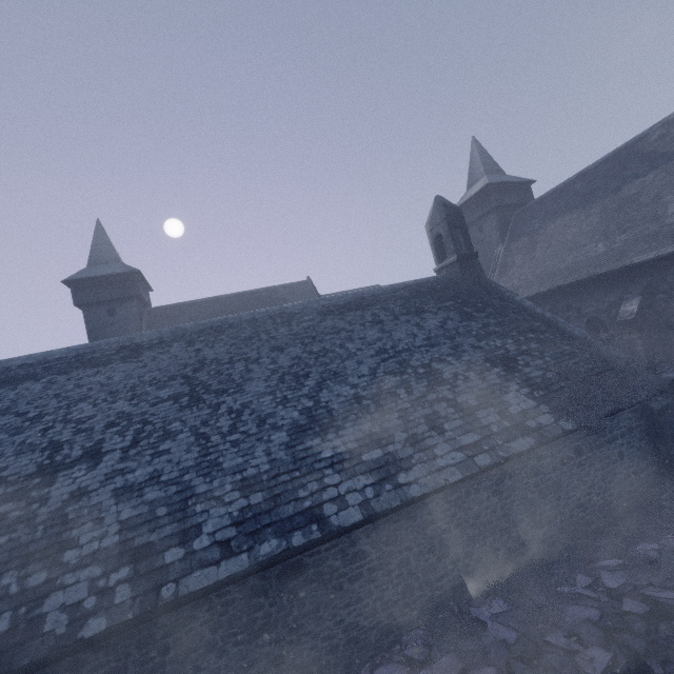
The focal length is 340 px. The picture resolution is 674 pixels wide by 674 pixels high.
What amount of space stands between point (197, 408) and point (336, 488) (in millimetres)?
4652

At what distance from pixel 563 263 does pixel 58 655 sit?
73.6 ft

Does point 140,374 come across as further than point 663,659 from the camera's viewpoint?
Yes

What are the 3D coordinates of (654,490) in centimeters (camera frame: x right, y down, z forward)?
(930, 449, 987)

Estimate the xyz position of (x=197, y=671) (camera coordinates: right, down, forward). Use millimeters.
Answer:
(-2554, 6120, 6168)

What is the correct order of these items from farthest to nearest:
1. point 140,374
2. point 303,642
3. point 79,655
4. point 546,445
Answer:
1. point 140,374
2. point 546,445
3. point 303,642
4. point 79,655

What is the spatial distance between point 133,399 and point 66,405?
1836 millimetres

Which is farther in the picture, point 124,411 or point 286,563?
point 124,411

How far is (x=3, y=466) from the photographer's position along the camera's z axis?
26.9 feet

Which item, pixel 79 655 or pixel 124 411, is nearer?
pixel 79 655

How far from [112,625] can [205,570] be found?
62.0 inches

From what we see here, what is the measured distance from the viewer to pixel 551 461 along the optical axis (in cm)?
923

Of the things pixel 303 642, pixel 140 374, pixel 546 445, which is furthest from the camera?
pixel 140 374

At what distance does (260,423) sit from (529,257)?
1922cm

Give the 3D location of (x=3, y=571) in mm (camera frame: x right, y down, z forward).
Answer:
(-6301, 4430, 6371)

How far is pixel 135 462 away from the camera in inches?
324

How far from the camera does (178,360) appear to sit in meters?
11.5

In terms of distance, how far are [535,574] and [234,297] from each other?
77.2ft

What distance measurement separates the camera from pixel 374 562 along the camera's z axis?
741cm

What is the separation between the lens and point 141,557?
21.7ft

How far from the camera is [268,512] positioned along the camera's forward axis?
737 cm

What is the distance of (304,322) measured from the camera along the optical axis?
43.9 ft

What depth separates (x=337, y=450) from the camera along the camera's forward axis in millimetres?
8656
